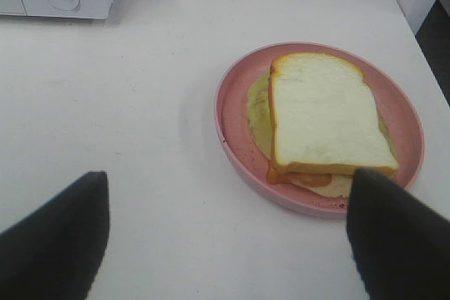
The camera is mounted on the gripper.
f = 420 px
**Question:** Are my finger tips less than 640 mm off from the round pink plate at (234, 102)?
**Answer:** Yep

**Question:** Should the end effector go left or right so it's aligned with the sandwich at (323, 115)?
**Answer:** Relative to my fingers, the sandwich at (323, 115) is on my right.

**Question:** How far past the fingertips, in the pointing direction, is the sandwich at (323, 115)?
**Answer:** To be level with the sandwich at (323, 115), the gripper must still advance 254 mm.

